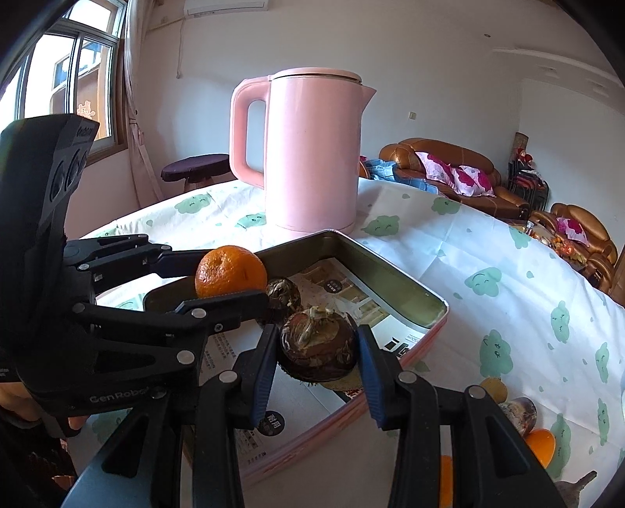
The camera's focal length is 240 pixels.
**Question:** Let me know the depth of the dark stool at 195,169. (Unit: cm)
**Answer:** Approx. 155.7 cm

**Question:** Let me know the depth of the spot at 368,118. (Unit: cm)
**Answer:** Approx. 218.0 cm

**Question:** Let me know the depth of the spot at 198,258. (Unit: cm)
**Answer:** Approx. 15.0 cm

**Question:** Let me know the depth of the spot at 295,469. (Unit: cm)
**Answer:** Approx. 10.7 cm

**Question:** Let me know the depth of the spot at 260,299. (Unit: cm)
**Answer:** Approx. 13.3 cm

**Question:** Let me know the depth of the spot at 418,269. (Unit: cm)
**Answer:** Approx. 27.6 cm

